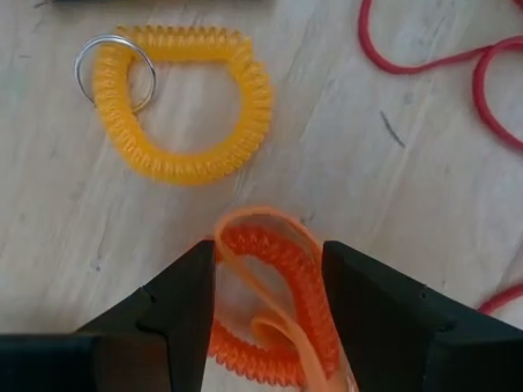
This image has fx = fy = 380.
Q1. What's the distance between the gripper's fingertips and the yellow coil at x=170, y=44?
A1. 2.7 inches

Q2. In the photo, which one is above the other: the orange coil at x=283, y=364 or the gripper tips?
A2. the gripper tips

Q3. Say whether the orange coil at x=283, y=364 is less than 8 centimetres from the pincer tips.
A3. yep

